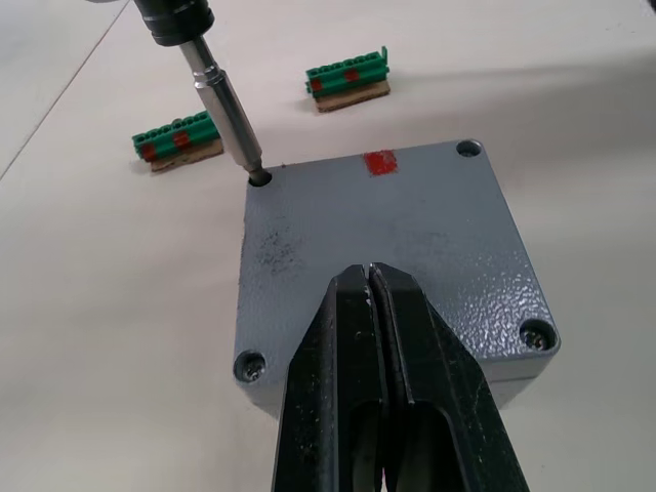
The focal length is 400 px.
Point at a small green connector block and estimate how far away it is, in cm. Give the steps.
Pixel: (365, 69)
Endpoints: (306, 87), (387, 62)
Span in the image = √((387 − 306)² + (87 − 62)²) = 85 px
Physical span ≈ 4.9 cm
Depth = focal length × physical span ÷ span in the image = 400 × 4.9 ÷ 85 = 23.1 cm
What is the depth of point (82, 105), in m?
0.27
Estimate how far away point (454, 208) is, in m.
0.11
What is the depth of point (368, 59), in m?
0.23
